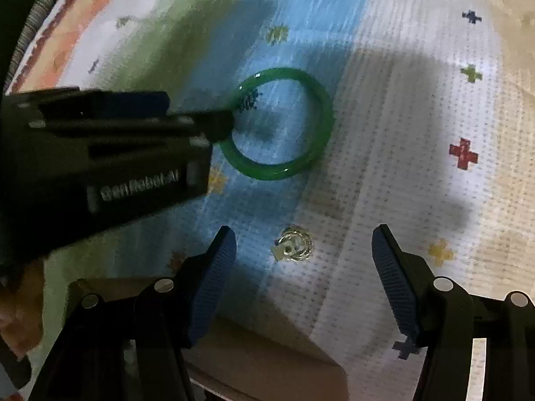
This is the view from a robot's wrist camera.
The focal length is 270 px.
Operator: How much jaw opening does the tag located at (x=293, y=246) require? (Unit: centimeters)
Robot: 2.1 centimeters
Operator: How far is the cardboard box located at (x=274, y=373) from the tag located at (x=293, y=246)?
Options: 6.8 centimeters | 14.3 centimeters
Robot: 6.8 centimeters
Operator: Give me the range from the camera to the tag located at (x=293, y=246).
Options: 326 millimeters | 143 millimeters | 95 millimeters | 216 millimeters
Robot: 143 millimeters
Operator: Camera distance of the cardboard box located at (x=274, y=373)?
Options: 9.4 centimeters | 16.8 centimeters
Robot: 9.4 centimeters
